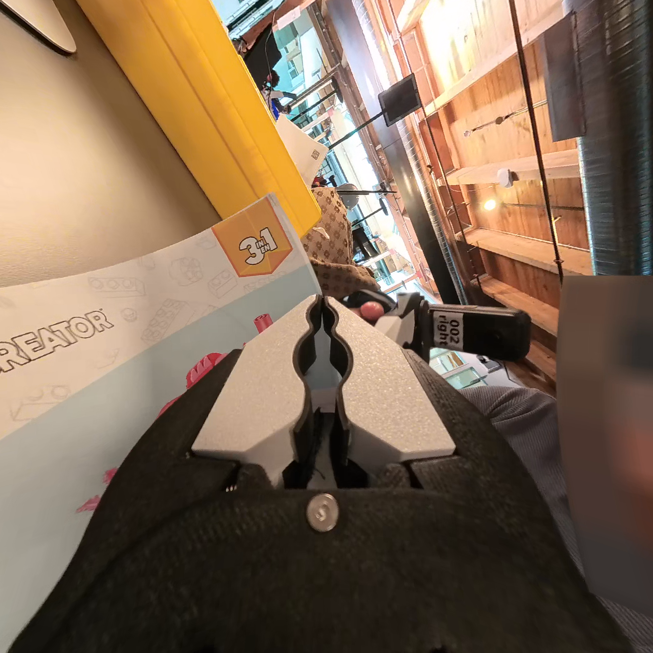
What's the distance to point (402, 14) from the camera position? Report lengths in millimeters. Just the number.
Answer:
4062
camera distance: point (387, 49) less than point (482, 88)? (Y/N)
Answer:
N
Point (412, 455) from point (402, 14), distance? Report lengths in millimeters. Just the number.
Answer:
6231
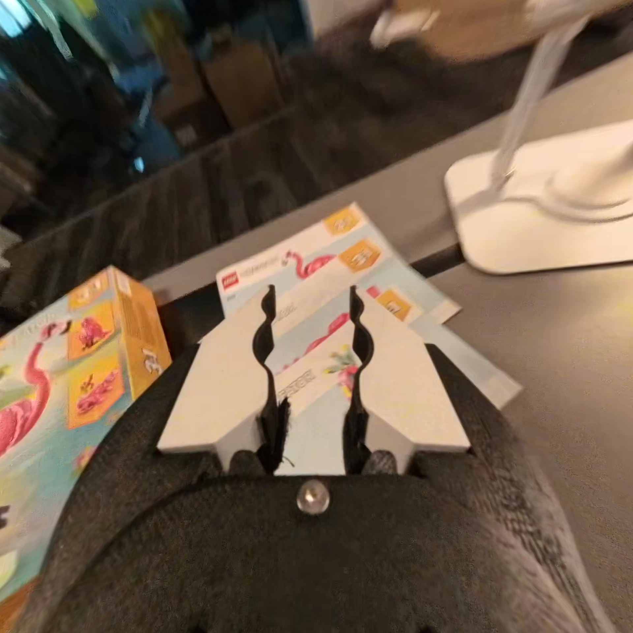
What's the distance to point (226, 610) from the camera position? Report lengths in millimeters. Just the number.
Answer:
38
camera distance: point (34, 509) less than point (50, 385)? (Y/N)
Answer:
Y
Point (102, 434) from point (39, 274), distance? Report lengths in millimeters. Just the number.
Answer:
2751
